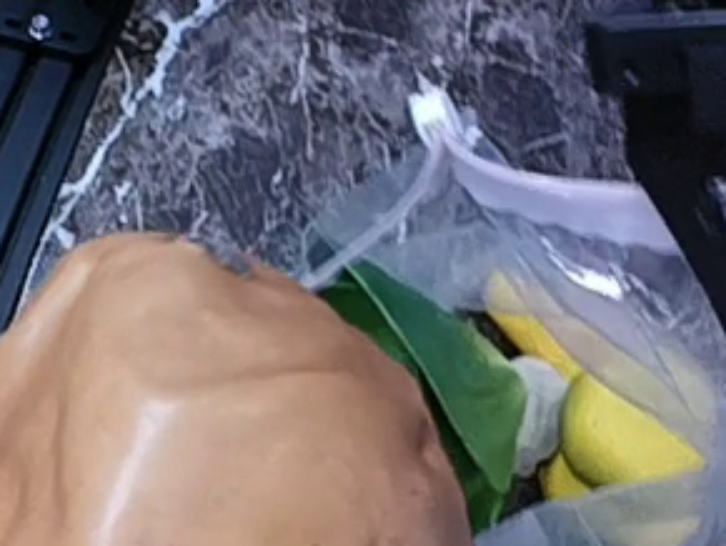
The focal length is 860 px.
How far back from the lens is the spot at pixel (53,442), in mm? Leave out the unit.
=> 69
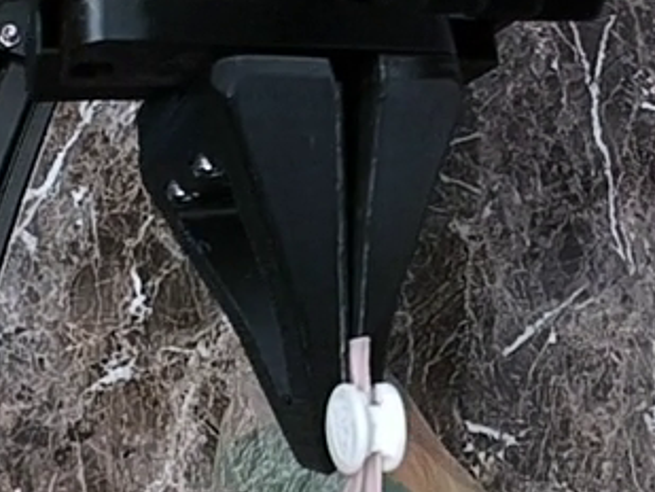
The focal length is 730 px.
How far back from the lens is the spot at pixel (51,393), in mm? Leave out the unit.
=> 388
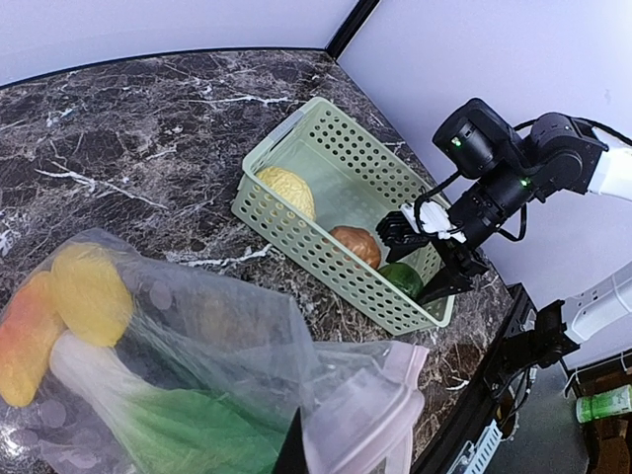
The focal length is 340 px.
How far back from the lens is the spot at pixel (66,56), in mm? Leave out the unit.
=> 371
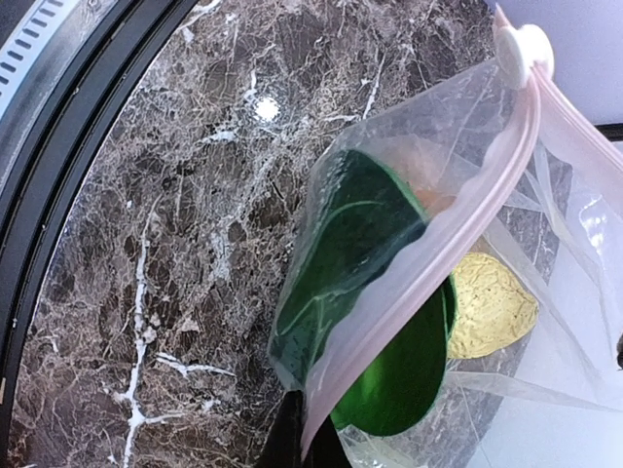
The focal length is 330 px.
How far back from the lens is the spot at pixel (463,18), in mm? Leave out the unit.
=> 367
